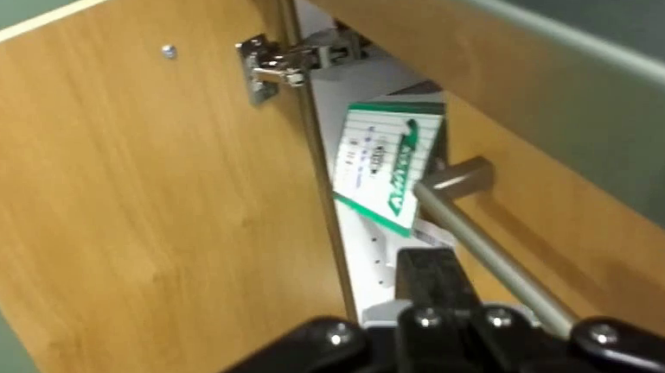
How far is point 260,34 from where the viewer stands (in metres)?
0.506

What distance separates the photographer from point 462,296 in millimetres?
140

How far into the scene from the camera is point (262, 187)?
56.3 cm

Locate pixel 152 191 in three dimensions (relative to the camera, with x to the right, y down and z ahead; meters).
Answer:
(-0.139, 0.004, 0.486)

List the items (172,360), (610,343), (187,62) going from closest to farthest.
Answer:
(610,343) → (187,62) → (172,360)

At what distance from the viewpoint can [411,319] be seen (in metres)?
0.127

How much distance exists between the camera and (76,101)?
0.422m

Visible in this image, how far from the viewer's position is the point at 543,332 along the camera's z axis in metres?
0.126

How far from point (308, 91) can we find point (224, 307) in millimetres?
211

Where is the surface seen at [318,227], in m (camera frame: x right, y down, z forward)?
(-0.014, 0.041, 0.628)

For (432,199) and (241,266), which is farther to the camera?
(241,266)

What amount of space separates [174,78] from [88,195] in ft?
0.347

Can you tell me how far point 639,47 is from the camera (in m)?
0.151

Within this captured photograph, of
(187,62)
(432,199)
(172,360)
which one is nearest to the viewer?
(432,199)

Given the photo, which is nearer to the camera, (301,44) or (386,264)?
(301,44)

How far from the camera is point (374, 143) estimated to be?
1.433 ft

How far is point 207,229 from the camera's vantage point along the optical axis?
1.756 ft

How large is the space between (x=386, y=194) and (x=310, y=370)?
30.0 cm

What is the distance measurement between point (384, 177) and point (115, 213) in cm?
20.6

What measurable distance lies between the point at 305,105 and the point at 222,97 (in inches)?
3.36

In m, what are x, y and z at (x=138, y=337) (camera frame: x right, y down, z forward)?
(-0.162, 0.127, 0.520)

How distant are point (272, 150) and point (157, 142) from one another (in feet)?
0.371

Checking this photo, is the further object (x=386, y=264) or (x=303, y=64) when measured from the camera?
(x=386, y=264)
